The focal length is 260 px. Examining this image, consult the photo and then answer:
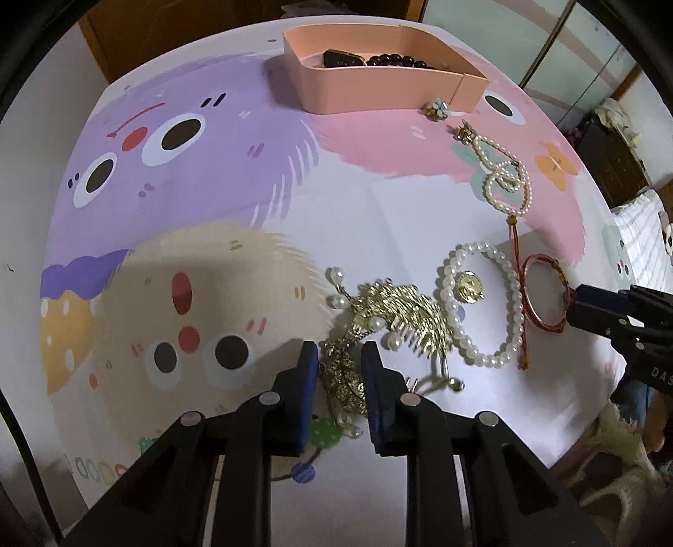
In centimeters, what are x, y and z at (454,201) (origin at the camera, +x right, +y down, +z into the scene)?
(8.4, -5.9, 16.3)

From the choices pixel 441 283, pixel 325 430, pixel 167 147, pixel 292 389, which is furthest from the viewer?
pixel 167 147

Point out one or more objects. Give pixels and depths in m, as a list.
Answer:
- pink box [379,91]: 0.166 m
- gold coin [469,288]: 0.144 m

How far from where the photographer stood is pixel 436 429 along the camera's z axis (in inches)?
2.39

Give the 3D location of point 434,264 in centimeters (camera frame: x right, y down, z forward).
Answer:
(6.0, -1.3, 14.8)

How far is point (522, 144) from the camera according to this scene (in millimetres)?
198

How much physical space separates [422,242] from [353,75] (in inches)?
5.37

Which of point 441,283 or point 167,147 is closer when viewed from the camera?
point 441,283

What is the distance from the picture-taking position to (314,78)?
0.14m

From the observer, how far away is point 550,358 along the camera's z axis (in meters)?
0.14

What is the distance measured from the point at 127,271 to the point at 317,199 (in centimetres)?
14.1

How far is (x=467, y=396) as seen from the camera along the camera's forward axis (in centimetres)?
12.7

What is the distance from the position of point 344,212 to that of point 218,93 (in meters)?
0.20

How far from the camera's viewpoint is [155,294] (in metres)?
0.13

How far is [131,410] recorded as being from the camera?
0.366ft

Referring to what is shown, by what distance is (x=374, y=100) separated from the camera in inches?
6.92

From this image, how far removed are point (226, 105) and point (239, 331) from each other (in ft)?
0.67

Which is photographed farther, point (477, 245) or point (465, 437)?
point (477, 245)
